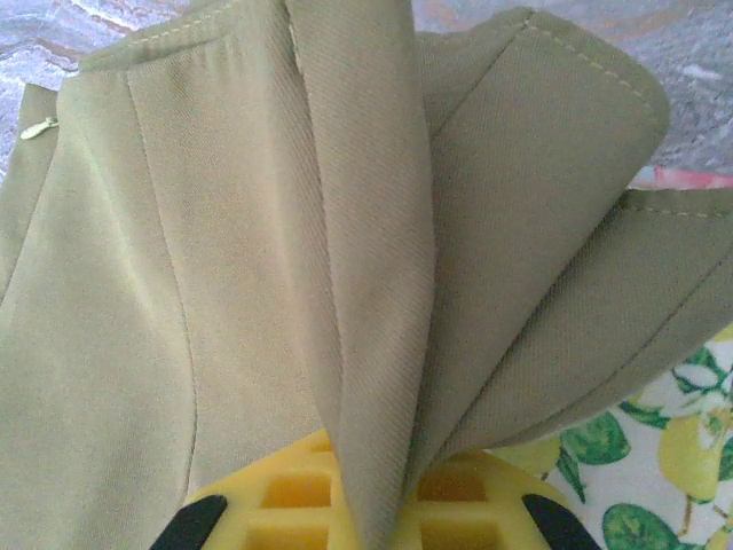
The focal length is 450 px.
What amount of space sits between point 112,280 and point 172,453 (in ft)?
0.202

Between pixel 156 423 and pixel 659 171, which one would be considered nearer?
pixel 156 423

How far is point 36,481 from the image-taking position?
0.474ft

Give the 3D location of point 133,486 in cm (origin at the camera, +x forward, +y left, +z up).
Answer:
(13.5, 7.1, -6.4)

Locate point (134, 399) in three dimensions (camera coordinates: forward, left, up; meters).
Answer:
(0.140, 0.074, -0.039)

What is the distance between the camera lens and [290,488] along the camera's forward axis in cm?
7.2

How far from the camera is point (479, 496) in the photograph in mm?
66

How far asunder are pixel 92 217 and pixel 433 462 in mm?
148

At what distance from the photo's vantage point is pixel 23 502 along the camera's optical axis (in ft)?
0.471

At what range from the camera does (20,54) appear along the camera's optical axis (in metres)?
0.246

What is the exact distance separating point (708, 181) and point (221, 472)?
18.3 cm

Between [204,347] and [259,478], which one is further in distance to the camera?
[204,347]

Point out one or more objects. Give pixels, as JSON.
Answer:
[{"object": "olive skirt", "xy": [230, 288]}]

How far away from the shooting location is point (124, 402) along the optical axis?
141 millimetres

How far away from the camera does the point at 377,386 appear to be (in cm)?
6.5

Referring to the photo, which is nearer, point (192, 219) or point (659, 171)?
point (192, 219)

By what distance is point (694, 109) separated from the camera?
15.3cm

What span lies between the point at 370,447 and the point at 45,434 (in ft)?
0.455
